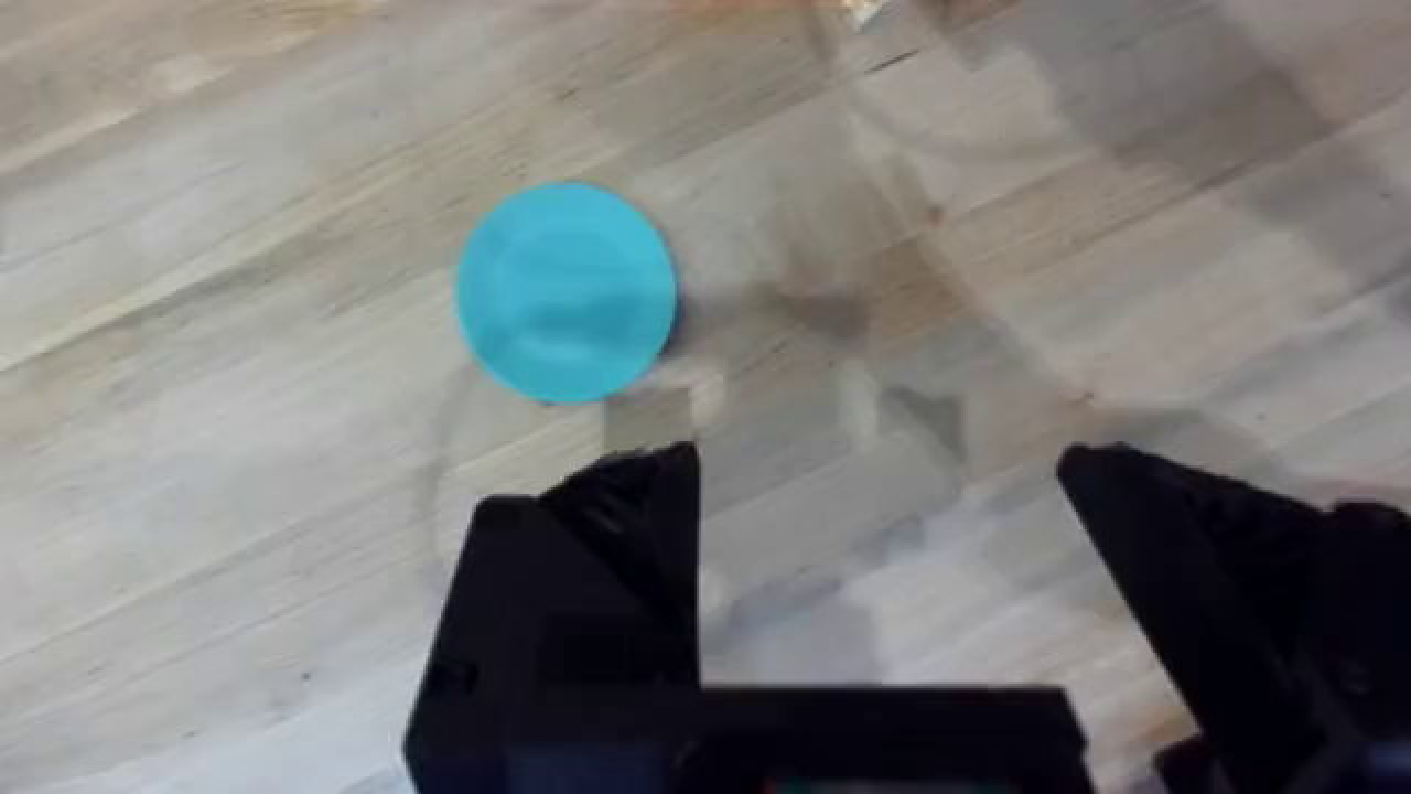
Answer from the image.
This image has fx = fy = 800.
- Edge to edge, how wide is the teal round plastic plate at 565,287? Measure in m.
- About 0.116 m.
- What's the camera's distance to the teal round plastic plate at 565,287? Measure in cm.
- Approximately 42.3 cm.
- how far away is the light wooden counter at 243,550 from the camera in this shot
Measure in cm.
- Maybe 42.4 cm.
